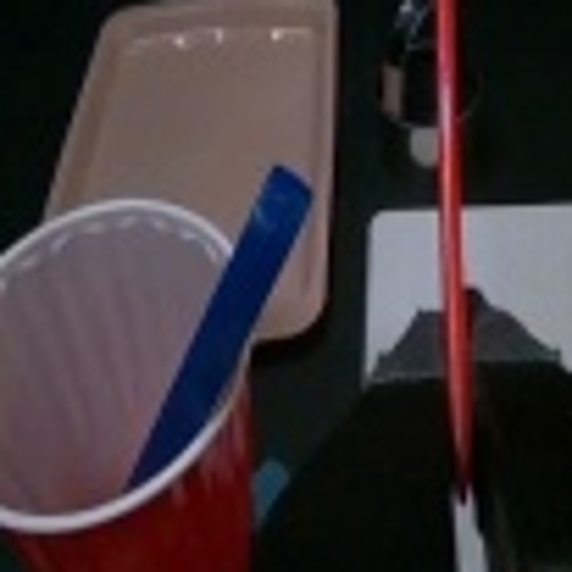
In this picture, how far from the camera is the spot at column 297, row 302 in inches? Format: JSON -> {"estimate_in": 14.6}
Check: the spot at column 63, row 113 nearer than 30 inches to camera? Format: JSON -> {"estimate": true}
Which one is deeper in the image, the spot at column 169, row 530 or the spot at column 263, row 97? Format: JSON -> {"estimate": "spot at column 263, row 97"}
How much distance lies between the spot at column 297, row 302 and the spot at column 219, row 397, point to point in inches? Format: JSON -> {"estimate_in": 6.4}
